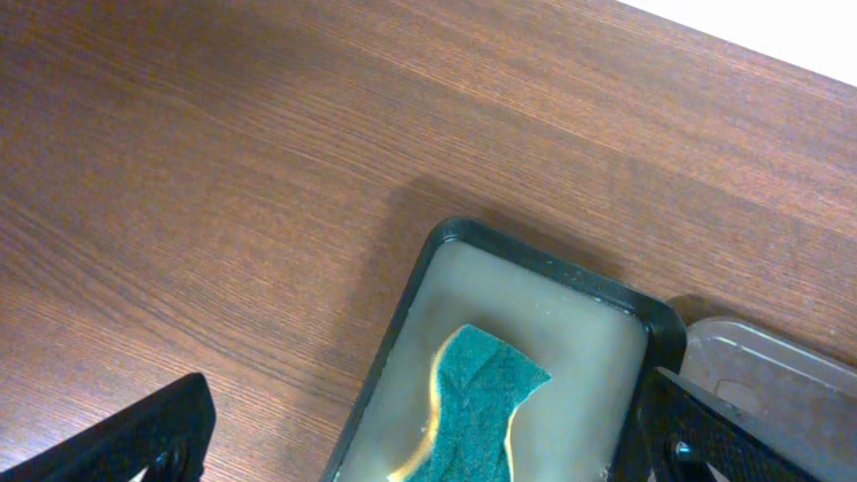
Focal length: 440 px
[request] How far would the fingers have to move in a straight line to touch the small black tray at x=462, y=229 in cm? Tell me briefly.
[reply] The gap is 23.8 centimetres.
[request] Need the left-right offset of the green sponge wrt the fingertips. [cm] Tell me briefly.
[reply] I'd say 3.8 centimetres to the right.
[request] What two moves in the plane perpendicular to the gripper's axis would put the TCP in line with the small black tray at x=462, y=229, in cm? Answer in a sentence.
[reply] Move the gripper 2.5 centimetres to the right and 6.4 centimetres down.
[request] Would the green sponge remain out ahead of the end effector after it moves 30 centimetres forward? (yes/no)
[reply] No.
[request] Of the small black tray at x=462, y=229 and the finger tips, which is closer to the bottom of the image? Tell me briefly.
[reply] The finger tips are closer to the bottom edge than the small black tray at x=462, y=229.
